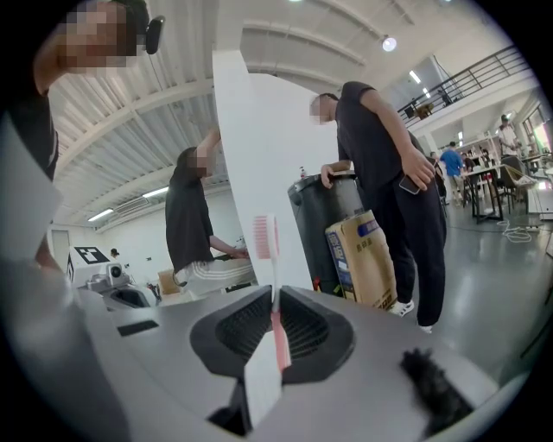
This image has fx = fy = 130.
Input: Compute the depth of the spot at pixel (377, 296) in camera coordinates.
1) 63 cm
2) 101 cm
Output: 1)
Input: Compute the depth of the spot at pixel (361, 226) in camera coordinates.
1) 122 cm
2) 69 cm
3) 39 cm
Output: 2)
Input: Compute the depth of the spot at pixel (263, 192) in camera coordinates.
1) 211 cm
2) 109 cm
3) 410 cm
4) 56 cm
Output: 4)
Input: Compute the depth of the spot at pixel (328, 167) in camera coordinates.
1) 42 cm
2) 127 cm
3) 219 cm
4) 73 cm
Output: 4)
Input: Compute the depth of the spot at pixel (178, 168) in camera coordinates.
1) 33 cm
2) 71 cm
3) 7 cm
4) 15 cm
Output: 2)
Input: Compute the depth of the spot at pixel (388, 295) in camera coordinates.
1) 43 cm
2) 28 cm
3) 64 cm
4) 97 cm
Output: 3)
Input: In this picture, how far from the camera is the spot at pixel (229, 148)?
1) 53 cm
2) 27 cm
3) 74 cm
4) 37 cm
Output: 1)
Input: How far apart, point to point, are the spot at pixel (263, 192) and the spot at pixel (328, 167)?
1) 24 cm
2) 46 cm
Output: 2)
